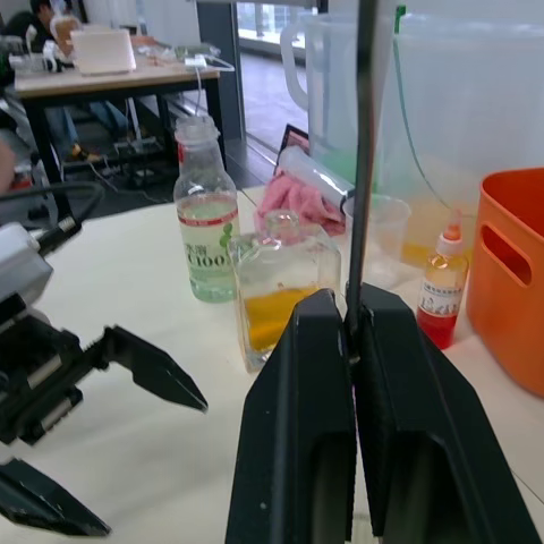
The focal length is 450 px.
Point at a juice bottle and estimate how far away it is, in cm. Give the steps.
Position in the image: (447, 265)
Edges: (423, 274), (465, 283)
Size in pixels = sqrt((465 - 423)^2 + (283 - 274)^2) = 43 px
Physical size: about 3.8 cm
Depth = focal length * physical size / size in pixels = 450 * 3.8 / 43 = 39.8 cm
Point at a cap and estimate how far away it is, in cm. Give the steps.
Position in the image: (194, 130)
Edges: (174, 133), (216, 127)
Size in pixels = sqrt((216 - 174)^2 + (133 - 127)^2) = 42 px
Physical size: about 4.0 cm
Depth = focal length * physical size / size in pixels = 450 * 4.0 / 42 = 42.9 cm
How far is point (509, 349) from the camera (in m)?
0.391
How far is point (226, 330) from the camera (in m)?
0.460
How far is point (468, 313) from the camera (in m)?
0.457
